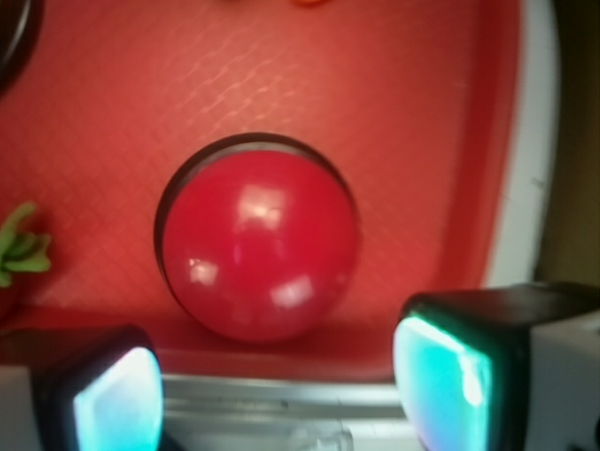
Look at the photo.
3D distance between the spot at <529, 179> and the spot at <491, 229>: 5.3 centimetres
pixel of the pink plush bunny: not in view
real distance the spot at <346, 255> to the red button near <260, 244>: 3.2 centimetres
